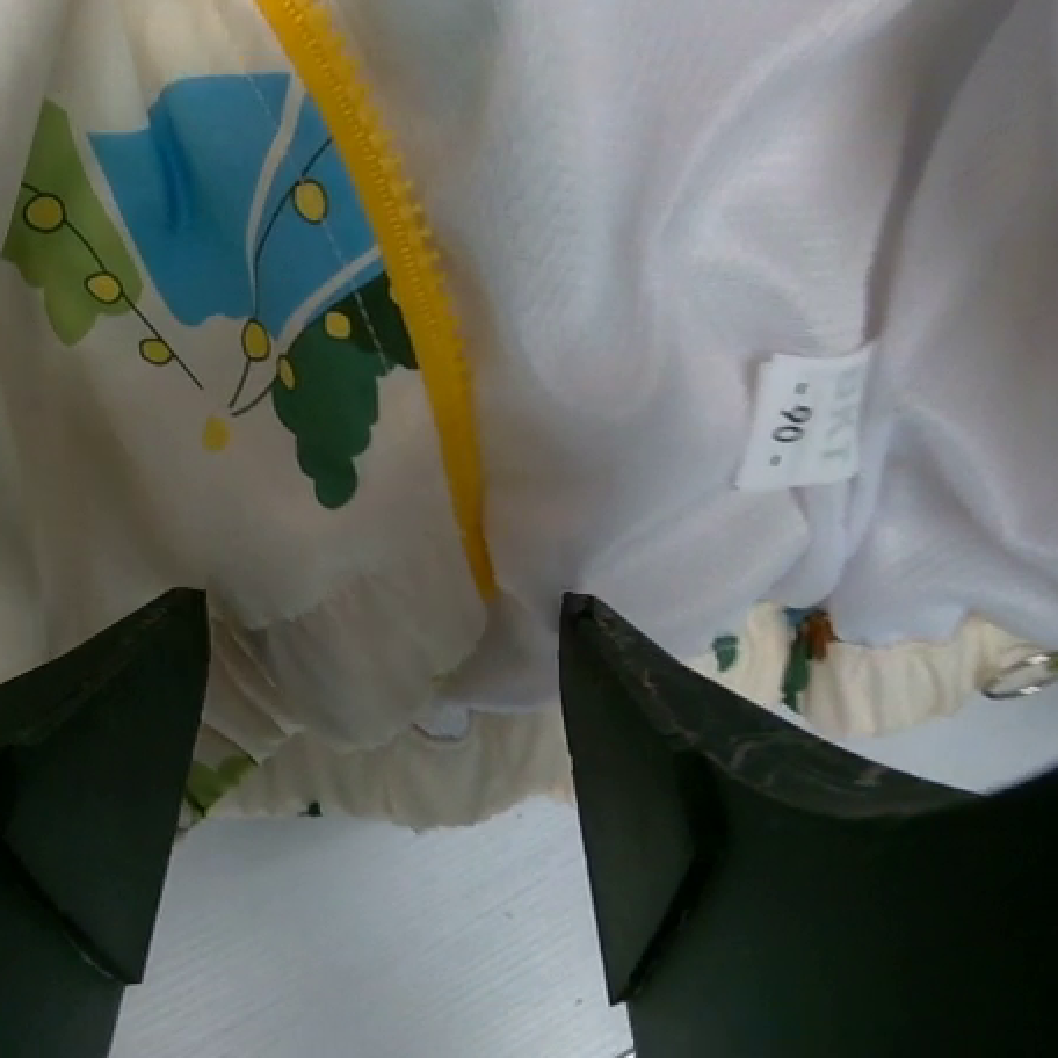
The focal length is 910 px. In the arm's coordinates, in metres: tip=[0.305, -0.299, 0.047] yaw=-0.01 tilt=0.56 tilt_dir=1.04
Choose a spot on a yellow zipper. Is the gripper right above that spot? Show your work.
Yellow zipper: at (411, 256)
Going straight down, the gripper lands at: (379, 612)
Error right in the image ≈ 0.003 m
Error up in the image ≈ 0.058 m
Image right, in the arm's axes = (cos(yaw), sin(yaw)) = (cos(-0.01), sin(-0.01)) = (1.000, -0.010)
Image up, in the arm's axes = (-sin(yaw), cos(yaw)) = (0.010, 1.000)
Move = error right × image right + error up × image up = 0.003 × (1.000, -0.010) + 0.058 × (0.010, 1.000) = (0.004, 0.058) m
Target = tip + move = (0.305, -0.299) + (0.004, 0.058) = (0.309, -0.241) m
Distance to move = √(0.004² + 0.058²) = 0.058 m
Lined up (within 0.02 m)? 0.058 ≥ 0.02, so no
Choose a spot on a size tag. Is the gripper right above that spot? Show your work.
Size tag: at (808, 414)
Going straight down, the gripper lands at: (379, 612)
Error right in the image ≈ 0.068 m
Error up in the image ≈ 0.032 m
Image right, in the arm's axes = (cos(yaw), sin(yaw)) = (cos(-0.01), sin(-0.01)) = (1.000, -0.010)
Image up, in the arm's axes = (-sin(yaw), cos(yaw)) = (0.010, 1.000)
Move = error right × image right + error up × image up = 0.068 × (1.000, -0.010) + 0.032 × (0.010, 1.000) = (0.068, 0.031) m
Target = tip + move = (0.305, -0.299) + (0.068, 0.031) = (0.373, -0.268) m
Distance to move = √(0.068² + 0.031²) = 0.075 m
Lined up (within 0.02 m)? 0.075 ≥ 0.02, so no
